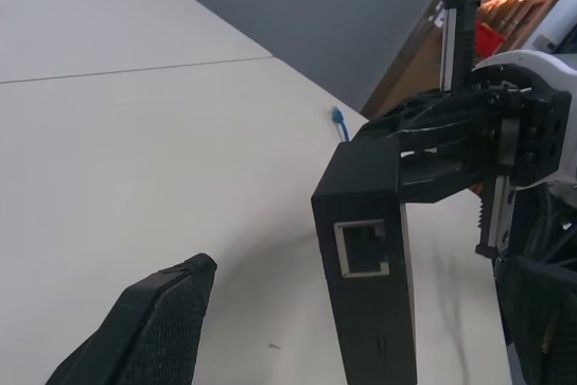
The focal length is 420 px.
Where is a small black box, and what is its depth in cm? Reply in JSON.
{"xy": [360, 214], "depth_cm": 9.4}
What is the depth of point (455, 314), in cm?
34.3
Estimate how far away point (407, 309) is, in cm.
10.2
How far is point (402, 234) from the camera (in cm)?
9.5
